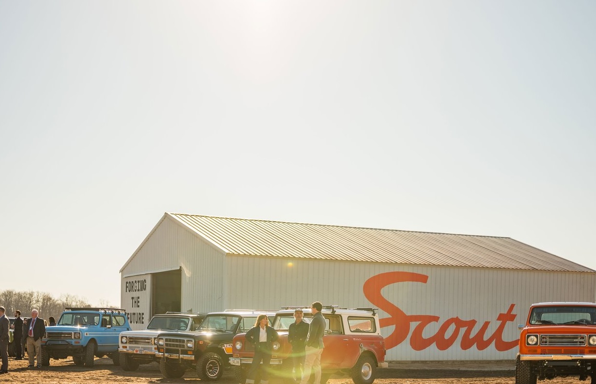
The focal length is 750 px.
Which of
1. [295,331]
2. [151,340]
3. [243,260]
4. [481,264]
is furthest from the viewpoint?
[481,264]

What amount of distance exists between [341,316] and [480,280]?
1710 cm

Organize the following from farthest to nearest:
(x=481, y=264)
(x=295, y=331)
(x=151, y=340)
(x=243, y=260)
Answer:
(x=481, y=264), (x=243, y=260), (x=151, y=340), (x=295, y=331)

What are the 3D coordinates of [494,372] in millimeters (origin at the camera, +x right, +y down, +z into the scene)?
(6298, 5807, 24328)

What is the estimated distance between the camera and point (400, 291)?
30591 millimetres

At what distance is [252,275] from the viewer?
27259mm

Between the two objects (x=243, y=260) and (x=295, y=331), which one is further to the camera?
(x=243, y=260)

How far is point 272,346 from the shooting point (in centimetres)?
1595

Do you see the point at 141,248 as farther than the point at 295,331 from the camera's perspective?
Yes

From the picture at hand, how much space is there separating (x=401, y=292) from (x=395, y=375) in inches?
332

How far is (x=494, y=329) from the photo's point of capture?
32.8m

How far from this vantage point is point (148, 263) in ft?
113

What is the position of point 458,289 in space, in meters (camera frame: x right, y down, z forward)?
(6.83, 4.15, 32.21)

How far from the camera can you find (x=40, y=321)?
20805 mm

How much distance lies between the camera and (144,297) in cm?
3418

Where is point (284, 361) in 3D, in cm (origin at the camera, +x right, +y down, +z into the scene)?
(-29, 365, 1619)

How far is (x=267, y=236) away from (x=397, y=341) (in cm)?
679

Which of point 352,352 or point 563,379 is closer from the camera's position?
point 352,352

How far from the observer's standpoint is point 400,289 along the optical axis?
100 feet

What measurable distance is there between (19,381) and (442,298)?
1971 cm

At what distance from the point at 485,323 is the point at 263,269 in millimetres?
10907

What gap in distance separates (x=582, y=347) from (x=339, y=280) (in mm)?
14206

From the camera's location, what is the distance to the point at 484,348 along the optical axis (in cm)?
3236
